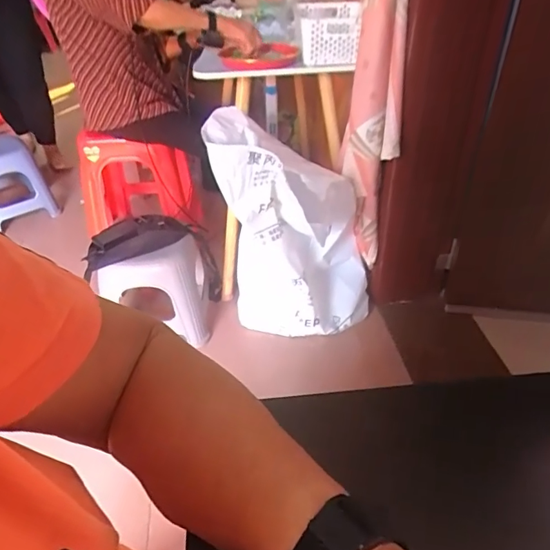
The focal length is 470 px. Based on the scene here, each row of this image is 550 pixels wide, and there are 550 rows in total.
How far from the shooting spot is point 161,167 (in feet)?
5.057

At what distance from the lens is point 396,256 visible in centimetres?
155.0

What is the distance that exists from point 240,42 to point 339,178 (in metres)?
0.412

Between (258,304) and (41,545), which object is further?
(258,304)

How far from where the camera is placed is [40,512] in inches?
7.20

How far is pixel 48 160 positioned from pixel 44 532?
97.54 inches

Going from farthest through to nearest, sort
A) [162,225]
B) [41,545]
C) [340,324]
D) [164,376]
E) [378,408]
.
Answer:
[340,324], [162,225], [378,408], [164,376], [41,545]

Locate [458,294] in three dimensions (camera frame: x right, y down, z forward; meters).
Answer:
(0.631, 0.069, 1.603)

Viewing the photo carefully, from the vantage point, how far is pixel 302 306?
54.44 inches

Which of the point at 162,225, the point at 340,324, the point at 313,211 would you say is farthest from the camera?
the point at 340,324

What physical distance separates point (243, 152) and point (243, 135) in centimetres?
5.7

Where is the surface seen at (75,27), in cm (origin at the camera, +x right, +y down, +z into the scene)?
(-52.3, -64.7, 123.8)

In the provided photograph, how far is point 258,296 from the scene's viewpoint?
1459 millimetres

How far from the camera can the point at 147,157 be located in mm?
1494

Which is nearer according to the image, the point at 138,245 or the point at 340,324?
the point at 138,245

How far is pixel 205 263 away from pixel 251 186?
1.387 feet

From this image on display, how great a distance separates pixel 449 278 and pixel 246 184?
794 millimetres

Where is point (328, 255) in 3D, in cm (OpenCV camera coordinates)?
(16.6, -6.2, 144.8)

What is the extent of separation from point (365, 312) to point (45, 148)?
182.3 centimetres

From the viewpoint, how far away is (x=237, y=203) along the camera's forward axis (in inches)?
47.84

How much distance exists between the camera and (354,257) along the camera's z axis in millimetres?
1496

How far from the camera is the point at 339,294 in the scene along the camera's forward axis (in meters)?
1.466

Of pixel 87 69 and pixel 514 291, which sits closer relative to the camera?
pixel 87 69
